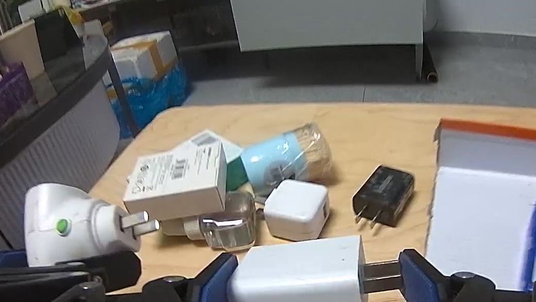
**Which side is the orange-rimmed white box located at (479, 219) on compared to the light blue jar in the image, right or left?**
right

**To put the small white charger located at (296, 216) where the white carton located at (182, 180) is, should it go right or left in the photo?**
left

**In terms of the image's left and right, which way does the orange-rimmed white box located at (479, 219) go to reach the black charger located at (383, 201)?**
left

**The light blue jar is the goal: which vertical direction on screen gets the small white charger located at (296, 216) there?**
up

